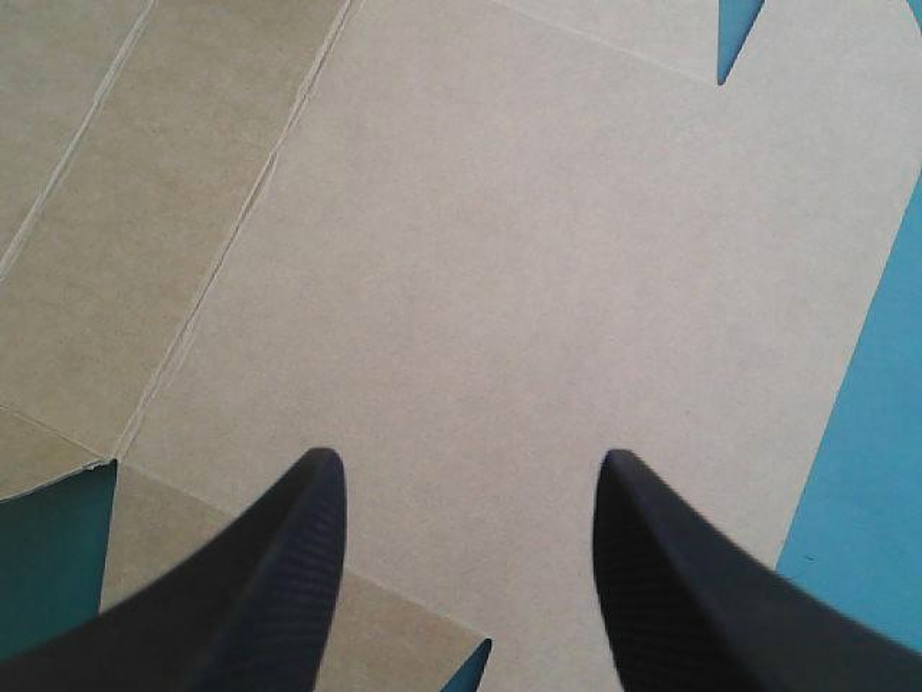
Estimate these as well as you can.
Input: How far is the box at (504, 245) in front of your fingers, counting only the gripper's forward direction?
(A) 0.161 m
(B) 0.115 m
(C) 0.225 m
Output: (C)
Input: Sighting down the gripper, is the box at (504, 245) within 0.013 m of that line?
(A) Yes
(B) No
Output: (B)
